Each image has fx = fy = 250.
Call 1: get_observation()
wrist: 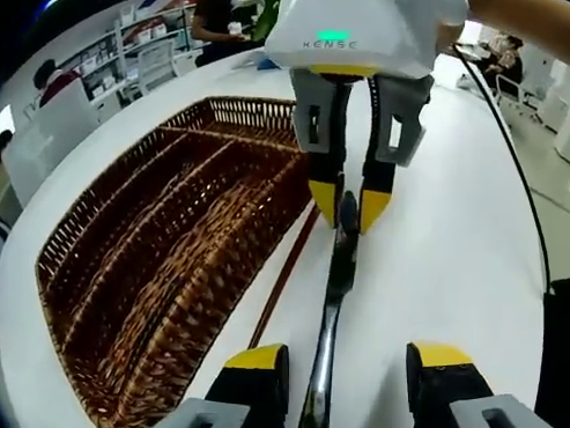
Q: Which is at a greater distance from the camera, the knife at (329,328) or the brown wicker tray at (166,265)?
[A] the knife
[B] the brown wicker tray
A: B
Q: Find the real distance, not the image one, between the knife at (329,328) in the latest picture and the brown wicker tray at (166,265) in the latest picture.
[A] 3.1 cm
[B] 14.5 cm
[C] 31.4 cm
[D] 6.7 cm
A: B
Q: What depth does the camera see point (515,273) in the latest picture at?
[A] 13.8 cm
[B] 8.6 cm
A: A
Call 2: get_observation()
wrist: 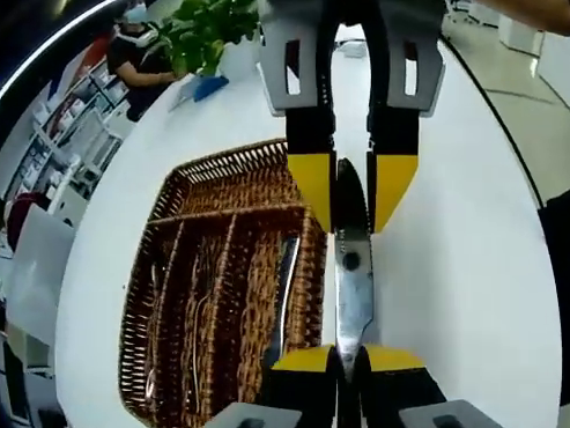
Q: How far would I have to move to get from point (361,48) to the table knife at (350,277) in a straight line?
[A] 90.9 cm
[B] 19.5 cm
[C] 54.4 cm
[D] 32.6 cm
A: C
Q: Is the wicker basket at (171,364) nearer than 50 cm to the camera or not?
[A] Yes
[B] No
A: A
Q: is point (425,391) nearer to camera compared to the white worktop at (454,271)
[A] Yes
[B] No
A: A
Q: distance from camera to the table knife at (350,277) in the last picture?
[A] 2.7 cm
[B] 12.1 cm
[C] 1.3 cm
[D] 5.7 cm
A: B
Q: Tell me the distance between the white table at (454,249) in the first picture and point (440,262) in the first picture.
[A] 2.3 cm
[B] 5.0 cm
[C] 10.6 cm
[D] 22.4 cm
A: A
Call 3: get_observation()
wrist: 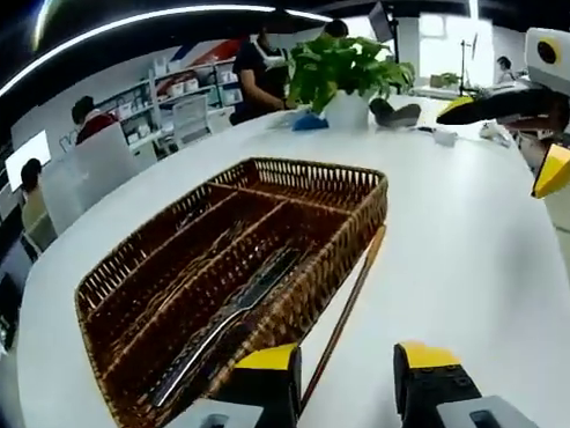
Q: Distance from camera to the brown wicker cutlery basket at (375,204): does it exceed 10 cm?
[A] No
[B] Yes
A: B
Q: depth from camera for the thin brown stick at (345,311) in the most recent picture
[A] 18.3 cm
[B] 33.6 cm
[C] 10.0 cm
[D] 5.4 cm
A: A
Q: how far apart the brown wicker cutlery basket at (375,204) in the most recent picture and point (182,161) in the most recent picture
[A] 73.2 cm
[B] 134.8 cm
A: A
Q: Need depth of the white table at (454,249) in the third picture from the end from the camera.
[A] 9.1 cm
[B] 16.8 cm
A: B
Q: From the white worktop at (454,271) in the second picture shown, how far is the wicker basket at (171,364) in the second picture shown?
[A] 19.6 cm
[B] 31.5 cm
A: B
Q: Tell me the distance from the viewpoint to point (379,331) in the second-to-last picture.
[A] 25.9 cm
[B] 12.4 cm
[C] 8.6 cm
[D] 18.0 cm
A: D
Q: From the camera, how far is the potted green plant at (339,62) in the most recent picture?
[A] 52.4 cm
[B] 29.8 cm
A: A
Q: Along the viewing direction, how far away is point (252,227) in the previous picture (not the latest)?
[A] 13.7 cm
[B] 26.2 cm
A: B
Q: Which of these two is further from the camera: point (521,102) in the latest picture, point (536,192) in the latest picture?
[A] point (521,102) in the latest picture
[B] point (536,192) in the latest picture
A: A
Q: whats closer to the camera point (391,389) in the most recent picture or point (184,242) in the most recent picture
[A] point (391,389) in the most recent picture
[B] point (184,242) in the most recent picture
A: A
